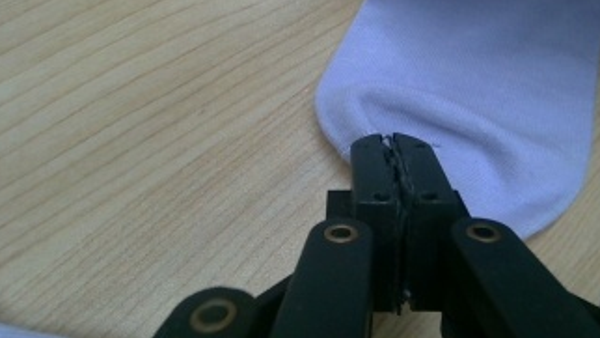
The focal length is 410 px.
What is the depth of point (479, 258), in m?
0.063
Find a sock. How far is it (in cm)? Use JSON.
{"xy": [466, 58], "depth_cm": 12.1}
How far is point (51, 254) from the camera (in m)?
0.102
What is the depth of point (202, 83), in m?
0.127
